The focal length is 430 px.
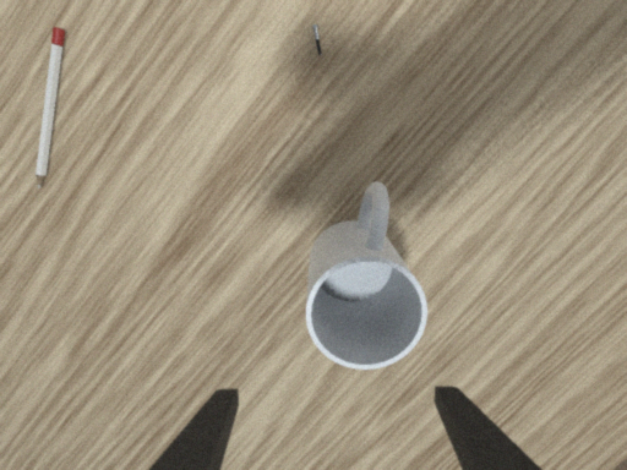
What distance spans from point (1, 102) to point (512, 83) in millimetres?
376

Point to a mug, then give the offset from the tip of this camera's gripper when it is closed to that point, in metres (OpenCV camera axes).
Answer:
(363, 294), offset (0.033, 0.002, 0.222)

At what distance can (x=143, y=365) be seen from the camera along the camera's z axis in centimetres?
36.5

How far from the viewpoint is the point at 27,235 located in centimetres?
34.0

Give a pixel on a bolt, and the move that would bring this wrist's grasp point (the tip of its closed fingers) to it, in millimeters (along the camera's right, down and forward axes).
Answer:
(316, 38), offset (-4, -185, 180)

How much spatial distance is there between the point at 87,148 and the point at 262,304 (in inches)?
7.09

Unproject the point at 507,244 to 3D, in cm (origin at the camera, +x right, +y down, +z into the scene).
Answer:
(15.4, 0.7, 33.9)

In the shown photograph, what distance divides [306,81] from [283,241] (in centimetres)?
12.2

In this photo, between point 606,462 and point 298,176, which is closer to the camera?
point 298,176

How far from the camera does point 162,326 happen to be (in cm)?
35.7

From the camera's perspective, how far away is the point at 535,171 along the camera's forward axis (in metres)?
0.326

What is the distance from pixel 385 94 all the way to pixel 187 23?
15.0cm

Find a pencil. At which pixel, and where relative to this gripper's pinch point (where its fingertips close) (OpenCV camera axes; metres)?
(49, 103), offset (-0.198, -0.141, 0.188)

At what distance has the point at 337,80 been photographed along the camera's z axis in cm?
31.2

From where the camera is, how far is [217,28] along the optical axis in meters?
0.305

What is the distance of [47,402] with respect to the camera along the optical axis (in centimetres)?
37.4

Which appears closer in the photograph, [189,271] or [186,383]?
[189,271]

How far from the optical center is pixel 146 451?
384mm

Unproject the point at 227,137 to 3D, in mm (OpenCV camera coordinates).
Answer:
(-65, -73, 322)

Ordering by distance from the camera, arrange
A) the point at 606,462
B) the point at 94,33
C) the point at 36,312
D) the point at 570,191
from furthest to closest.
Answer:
the point at 606,462, the point at 36,312, the point at 570,191, the point at 94,33
